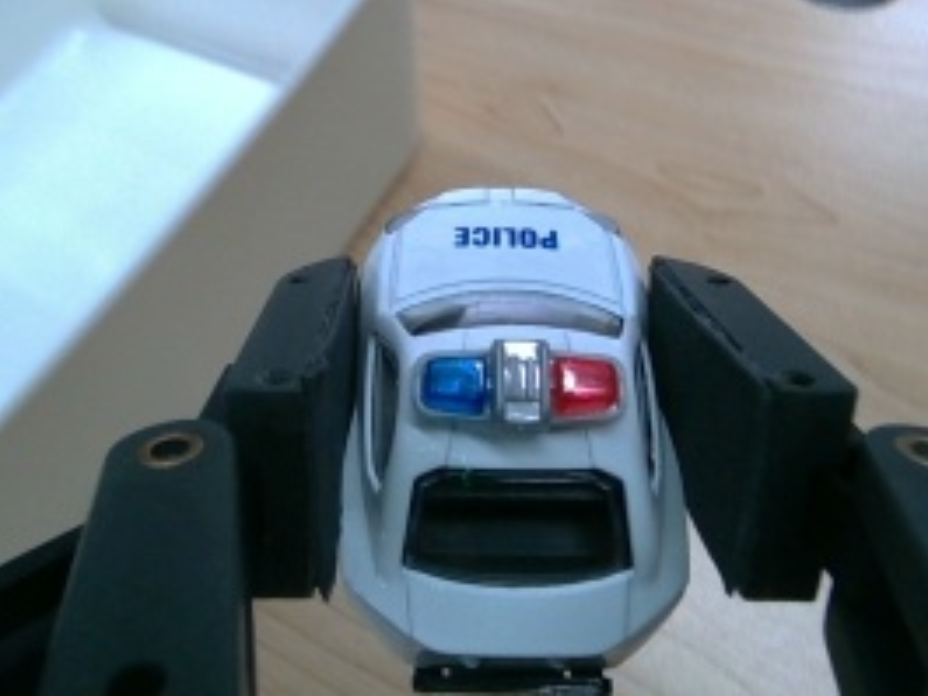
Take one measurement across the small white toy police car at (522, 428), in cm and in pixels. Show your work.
Real span ~ 3.5 cm
Edge pixels: (355, 428), (663, 428)
Span in pixels = 663 - 355 = 308 px
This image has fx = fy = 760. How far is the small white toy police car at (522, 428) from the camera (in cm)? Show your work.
Distance from the camera = focal length * real span / span in pixels = 760 * 3.5 / 308 = 8.6 cm
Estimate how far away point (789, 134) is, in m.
0.276
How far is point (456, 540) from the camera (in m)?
0.080
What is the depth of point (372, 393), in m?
0.088
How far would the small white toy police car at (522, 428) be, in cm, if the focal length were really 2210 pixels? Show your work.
Distance from the camera = focal length * real span / span in pixels = 2210 * 3.5 / 308 = 25.1 cm
